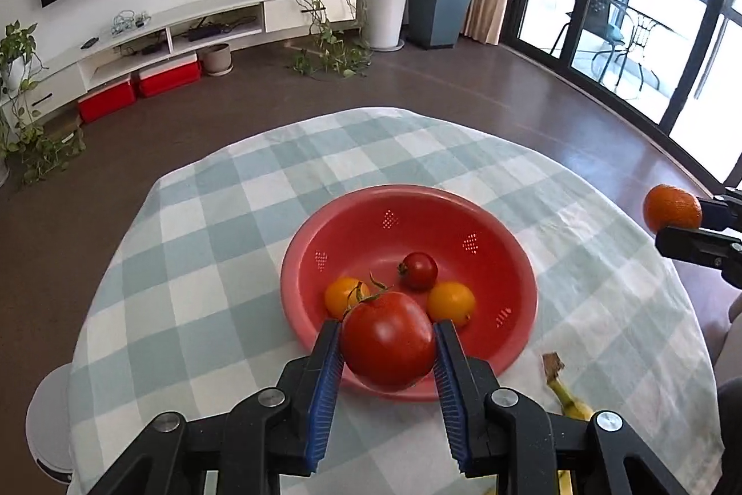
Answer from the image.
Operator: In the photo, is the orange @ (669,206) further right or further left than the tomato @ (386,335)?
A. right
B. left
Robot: A. right
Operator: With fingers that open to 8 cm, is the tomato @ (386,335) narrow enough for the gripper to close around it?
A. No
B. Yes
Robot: B. Yes
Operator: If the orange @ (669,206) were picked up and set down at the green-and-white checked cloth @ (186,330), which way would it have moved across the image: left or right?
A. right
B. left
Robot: B. left
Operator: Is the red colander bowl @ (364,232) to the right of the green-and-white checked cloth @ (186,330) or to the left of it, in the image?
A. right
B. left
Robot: A. right
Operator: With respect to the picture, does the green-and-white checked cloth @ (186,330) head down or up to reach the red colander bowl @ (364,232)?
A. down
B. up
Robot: B. up
